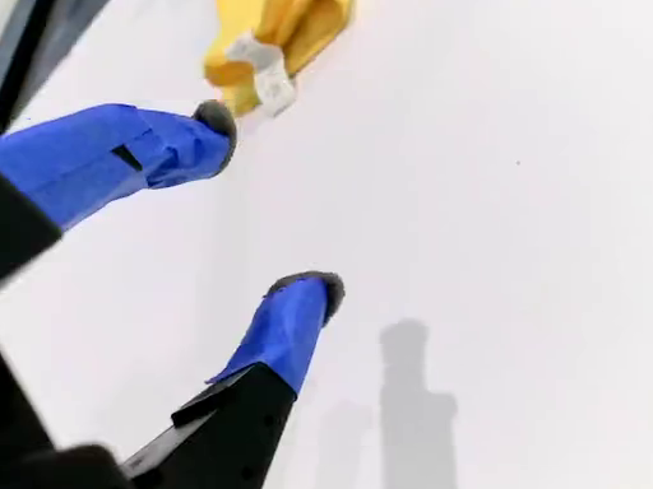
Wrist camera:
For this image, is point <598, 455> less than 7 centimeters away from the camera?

No

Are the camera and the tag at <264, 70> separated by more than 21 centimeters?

Yes

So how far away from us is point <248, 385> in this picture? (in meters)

0.099 meters, roughly.

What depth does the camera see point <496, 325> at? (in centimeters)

It's about 18.0 centimeters away.

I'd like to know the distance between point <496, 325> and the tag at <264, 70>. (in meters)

About 0.193 meters apart.

